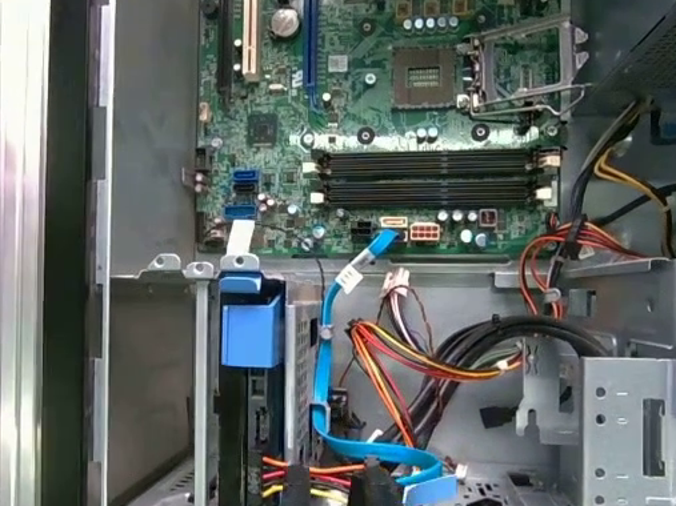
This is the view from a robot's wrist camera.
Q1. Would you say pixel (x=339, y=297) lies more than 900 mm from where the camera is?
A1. nope

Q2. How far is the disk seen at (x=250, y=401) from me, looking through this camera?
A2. It's about 225 mm away.

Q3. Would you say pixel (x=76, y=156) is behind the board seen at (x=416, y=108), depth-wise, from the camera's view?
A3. nope

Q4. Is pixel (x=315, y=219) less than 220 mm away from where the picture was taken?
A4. nope

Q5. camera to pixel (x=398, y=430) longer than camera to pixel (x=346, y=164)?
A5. nope

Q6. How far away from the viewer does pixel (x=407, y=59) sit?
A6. It's 368 mm away.

